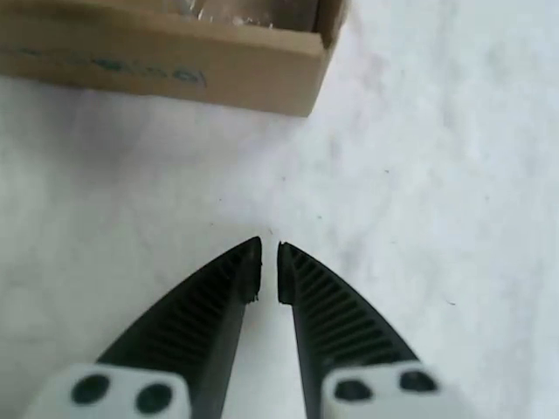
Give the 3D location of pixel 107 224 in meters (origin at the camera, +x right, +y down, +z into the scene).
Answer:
(-0.067, 0.005, 0.147)

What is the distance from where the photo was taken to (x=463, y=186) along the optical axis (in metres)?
0.15

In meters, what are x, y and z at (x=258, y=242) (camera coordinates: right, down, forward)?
(-0.010, 0.011, 0.131)

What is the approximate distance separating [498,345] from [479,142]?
76 mm

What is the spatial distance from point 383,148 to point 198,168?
0.233ft

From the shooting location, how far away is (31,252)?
14.5 cm

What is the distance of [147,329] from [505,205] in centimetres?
13.2

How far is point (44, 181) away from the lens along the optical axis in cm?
14.7

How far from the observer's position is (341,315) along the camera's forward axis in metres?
0.10

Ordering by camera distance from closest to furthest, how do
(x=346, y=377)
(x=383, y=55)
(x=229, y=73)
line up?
(x=346, y=377)
(x=229, y=73)
(x=383, y=55)

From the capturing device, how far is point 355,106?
0.506 feet

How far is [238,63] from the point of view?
113 millimetres

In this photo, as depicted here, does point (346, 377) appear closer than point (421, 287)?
Yes

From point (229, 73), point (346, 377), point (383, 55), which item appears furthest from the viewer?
point (383, 55)

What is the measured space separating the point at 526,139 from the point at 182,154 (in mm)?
133

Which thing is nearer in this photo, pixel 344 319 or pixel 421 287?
pixel 344 319

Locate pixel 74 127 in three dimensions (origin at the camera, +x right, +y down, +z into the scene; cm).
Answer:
(-8.2, -3.2, 15.2)

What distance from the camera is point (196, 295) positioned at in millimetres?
108

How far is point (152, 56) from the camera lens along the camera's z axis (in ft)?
0.38

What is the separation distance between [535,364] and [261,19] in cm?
17.1

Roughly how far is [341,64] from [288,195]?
0.06 metres

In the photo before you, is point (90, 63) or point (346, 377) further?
point (90, 63)

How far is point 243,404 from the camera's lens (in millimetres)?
140
